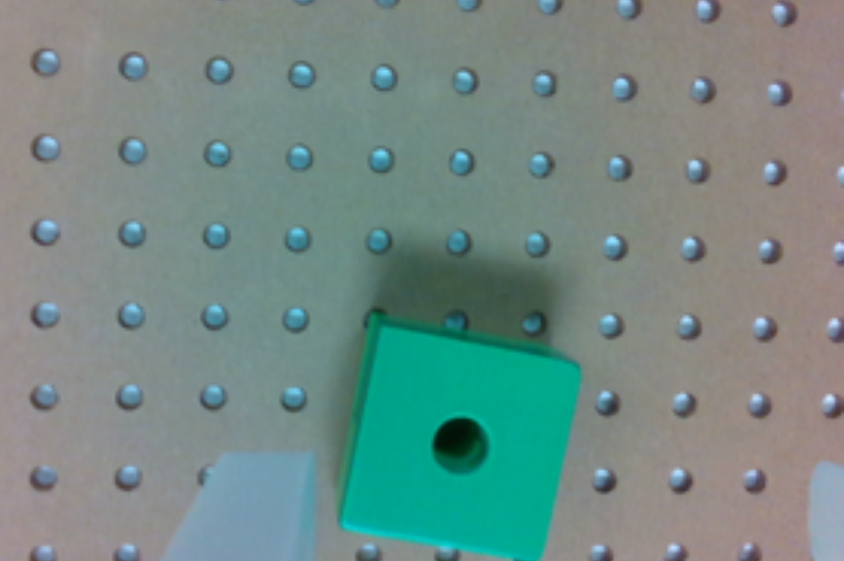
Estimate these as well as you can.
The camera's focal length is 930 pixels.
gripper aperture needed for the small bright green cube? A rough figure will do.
6 cm.
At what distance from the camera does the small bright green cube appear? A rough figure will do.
27 cm.
